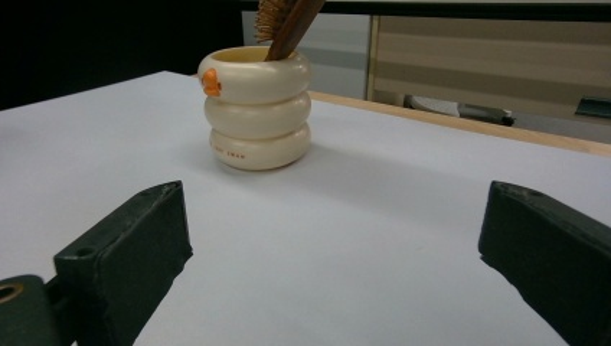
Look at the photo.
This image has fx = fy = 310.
Depth estimate for the surface at (35, 245), please. -> 21.8 cm
Camera-to-surface at (424, 191) range? -> 26.6 cm
what depth is the surface at (287, 15) at -> 24.2 cm
Camera-to-surface at (443, 280) range? -> 18.6 cm
What is the Euclidean distance between the surface at (209, 242) and the surface at (424, 191)? -> 17.8 cm
How much extra distance from the camera does the surface at (156, 322) have compared with the surface at (133, 248)? -> 9.8 cm
